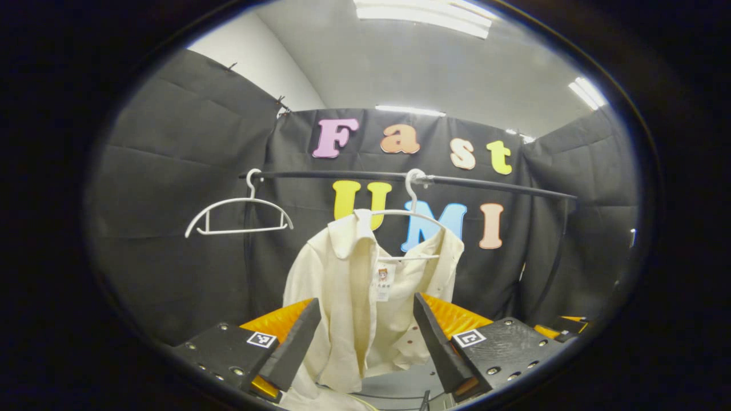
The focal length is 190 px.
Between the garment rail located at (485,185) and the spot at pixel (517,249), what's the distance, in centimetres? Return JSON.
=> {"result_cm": 101.2}
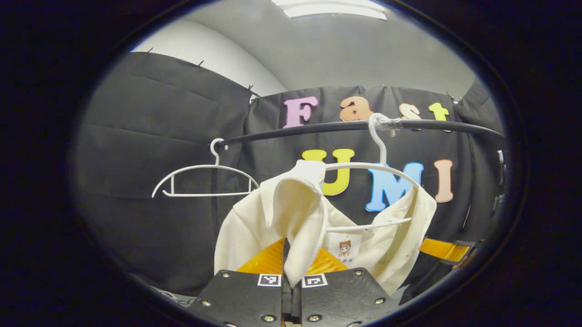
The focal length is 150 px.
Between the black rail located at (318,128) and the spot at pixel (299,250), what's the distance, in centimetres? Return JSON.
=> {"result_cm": 23.9}
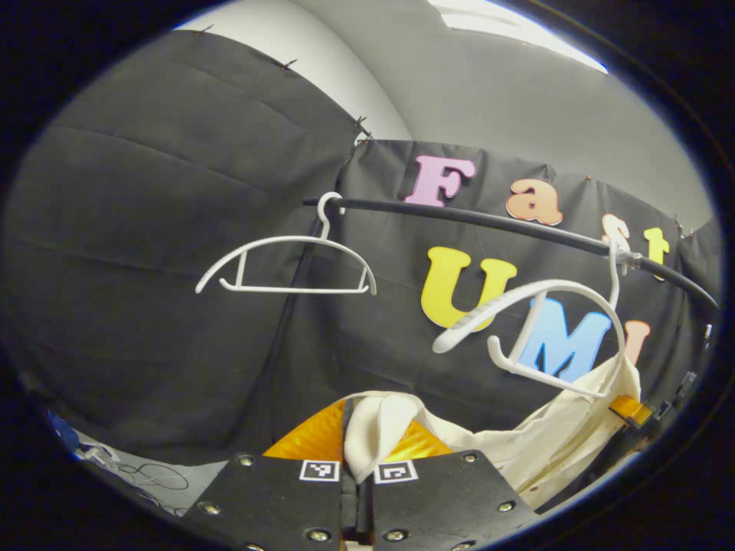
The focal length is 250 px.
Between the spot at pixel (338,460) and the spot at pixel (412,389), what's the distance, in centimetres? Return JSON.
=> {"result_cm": 80.2}
